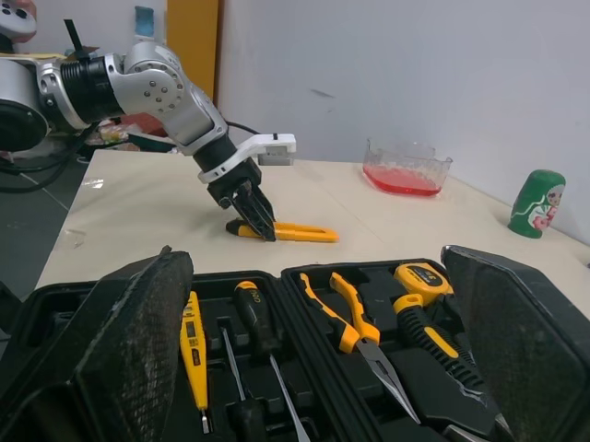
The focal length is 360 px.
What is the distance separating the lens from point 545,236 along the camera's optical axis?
604 millimetres

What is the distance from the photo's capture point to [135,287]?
69mm

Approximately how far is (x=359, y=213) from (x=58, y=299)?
0.42 meters

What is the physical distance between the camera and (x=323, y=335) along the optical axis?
0.27 metres

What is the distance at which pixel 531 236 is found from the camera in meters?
0.59

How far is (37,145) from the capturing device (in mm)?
333

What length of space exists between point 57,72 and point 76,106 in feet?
0.10

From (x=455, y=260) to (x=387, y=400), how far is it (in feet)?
0.58

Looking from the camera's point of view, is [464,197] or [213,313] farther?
[464,197]

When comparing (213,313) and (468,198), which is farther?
(468,198)

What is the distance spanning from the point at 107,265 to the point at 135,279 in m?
0.31

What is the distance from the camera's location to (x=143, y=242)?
0.39 m

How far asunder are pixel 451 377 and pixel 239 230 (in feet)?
0.89

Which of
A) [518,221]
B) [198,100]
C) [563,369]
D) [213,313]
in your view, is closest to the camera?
[563,369]

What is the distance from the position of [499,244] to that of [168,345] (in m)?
0.57

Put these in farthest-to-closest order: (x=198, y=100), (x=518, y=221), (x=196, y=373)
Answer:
(x=518, y=221), (x=198, y=100), (x=196, y=373)

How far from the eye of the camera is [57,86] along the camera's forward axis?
314mm

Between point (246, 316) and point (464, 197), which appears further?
point (464, 197)

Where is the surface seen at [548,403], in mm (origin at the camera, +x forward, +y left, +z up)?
(60, -43, -31)

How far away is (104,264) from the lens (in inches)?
13.56

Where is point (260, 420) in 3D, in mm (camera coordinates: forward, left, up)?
(208, 20, -115)

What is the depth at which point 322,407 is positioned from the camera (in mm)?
219

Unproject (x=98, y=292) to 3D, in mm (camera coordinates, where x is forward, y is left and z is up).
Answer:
(66, 36, -13)
